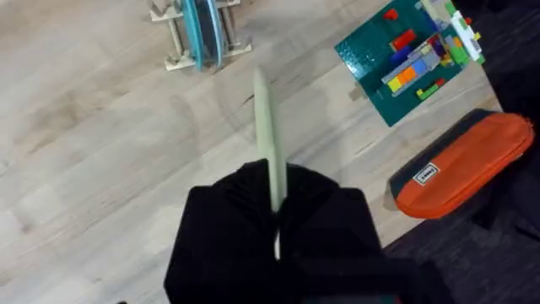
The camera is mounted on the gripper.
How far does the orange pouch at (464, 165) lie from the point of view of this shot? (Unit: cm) 45.4
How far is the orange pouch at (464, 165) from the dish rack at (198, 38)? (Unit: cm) 40.9
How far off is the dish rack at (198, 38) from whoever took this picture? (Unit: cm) 34.7
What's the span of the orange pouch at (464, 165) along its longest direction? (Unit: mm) 231
